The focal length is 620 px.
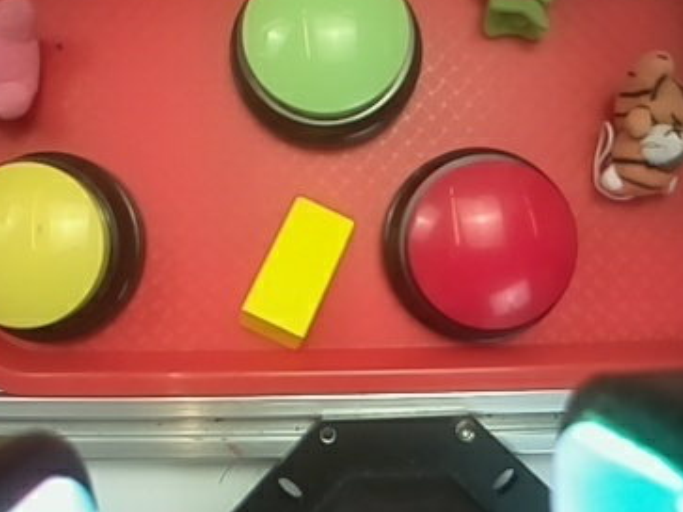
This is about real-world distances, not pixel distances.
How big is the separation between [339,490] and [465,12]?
226 mm

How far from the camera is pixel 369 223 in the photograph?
29.4 cm

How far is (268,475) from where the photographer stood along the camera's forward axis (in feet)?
0.890

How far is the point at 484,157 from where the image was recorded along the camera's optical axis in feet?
0.884

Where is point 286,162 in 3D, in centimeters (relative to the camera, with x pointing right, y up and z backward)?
(-2.6, 4.4, -29.5)

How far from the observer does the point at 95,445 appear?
290 mm

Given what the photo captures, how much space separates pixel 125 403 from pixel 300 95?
0.164 meters

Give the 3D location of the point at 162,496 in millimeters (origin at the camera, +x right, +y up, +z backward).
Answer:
(-85, -114, -292)

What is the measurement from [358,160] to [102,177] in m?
0.119

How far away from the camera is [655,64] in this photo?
251 millimetres

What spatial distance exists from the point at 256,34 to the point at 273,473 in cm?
19.0

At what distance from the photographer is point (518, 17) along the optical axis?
0.923 feet

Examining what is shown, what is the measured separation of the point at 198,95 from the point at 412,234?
0.409ft

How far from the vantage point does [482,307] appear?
0.864 ft

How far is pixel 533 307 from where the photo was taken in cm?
26.7

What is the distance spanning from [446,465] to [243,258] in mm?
131

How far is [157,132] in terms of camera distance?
29.7 cm

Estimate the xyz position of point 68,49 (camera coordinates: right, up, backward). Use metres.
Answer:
(-0.134, 0.101, -0.298)
